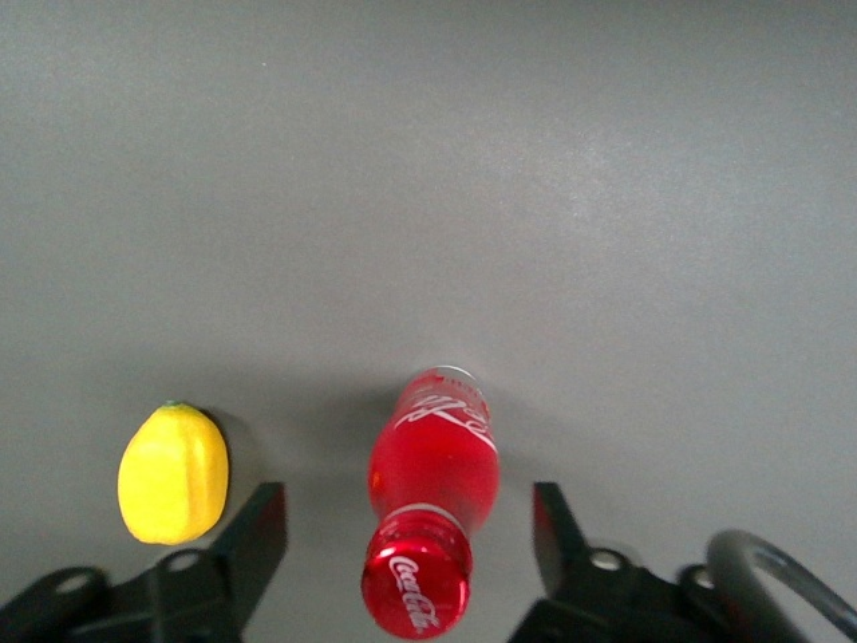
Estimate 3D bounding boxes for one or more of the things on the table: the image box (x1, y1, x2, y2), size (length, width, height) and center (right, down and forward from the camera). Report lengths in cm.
- red coca-cola bottle: [362, 367, 499, 639], [4.2, 3.4, 18.6], [0.4, 4.7, 20.7] cm

